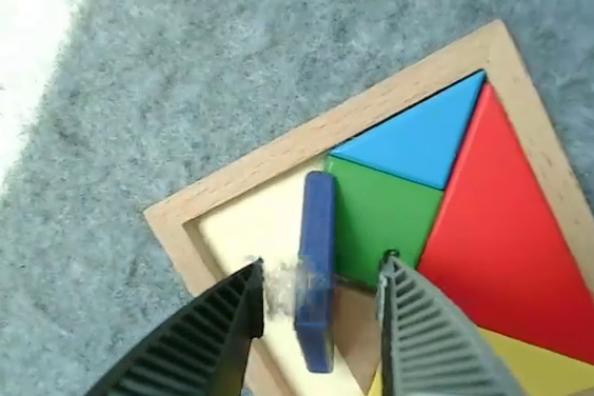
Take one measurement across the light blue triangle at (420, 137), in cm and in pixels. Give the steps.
True span ≈ 2.4 cm
Opposite edges: (405, 109), (445, 183)
Span in the image = √((445 - 405)² + (183 - 109)²) = 84 px
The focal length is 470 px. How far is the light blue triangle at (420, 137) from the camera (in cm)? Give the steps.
Depth = focal length × true span / span in the image = 470 × 2.4 / 84 = 13.4 cm
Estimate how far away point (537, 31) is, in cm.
13.2
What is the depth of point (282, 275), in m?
0.121
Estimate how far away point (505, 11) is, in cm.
13.3
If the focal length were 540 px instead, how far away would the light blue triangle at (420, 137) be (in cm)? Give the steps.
Depth = focal length × true span / span in the image = 540 × 2.4 / 84 = 15.4 cm
